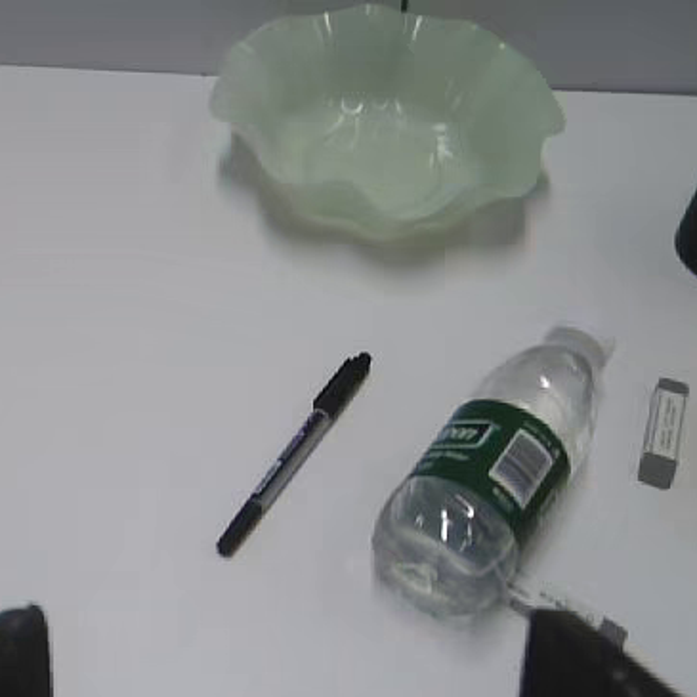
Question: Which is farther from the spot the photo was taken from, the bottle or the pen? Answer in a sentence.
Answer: In this photo, of the bottle and the pen, the more distant one is the pen.

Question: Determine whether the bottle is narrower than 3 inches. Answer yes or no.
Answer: yes

